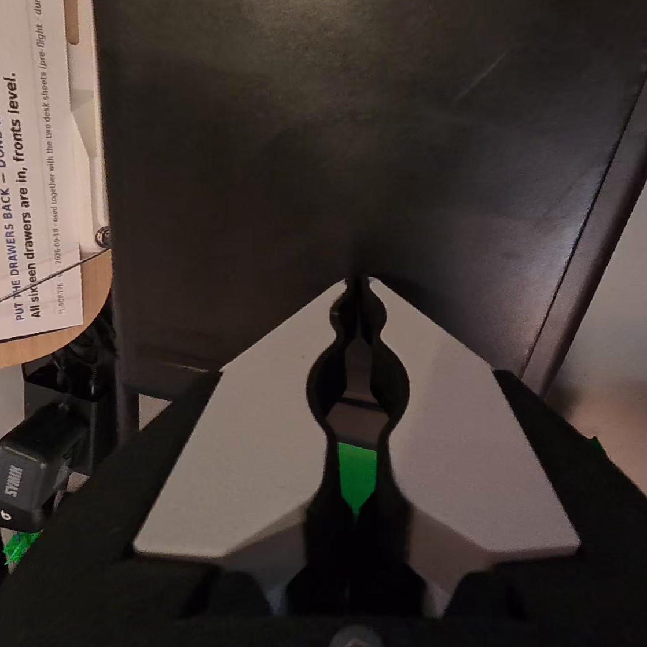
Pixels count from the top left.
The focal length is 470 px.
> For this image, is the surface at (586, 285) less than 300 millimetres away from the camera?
Yes.
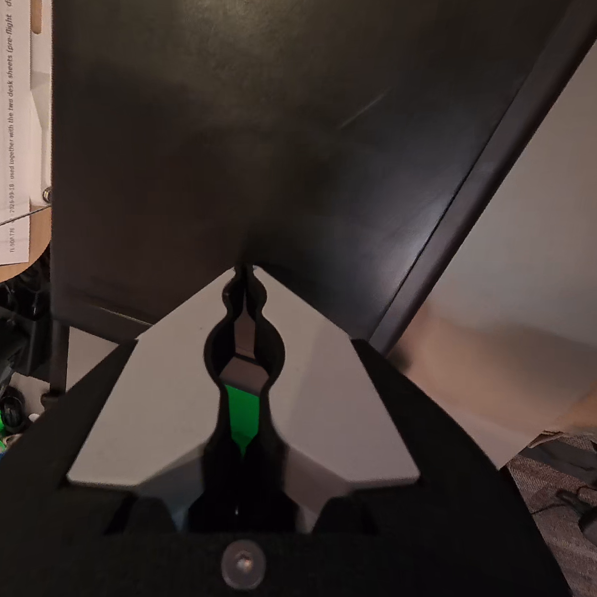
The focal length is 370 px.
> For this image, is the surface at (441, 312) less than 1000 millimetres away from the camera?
Yes.
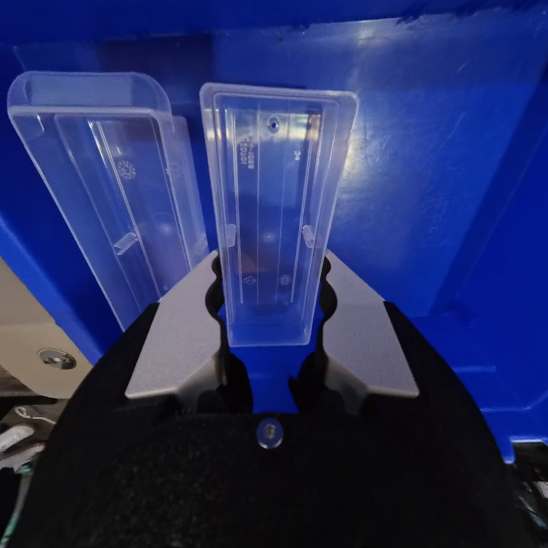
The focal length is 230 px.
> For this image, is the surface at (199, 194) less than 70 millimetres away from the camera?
No.
